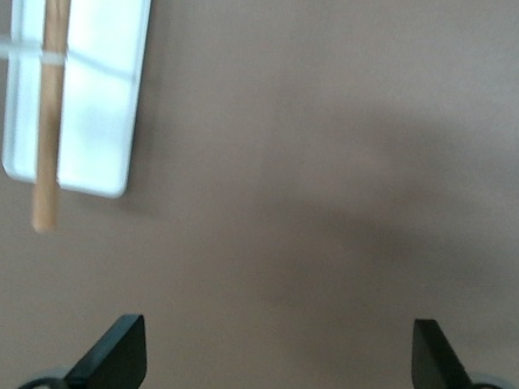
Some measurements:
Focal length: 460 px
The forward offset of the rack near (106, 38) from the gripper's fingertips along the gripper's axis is 224 millimetres.
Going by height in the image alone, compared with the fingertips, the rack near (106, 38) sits higher.
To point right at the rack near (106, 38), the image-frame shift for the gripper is up.
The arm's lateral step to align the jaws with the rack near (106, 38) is 158 millimetres to the left.
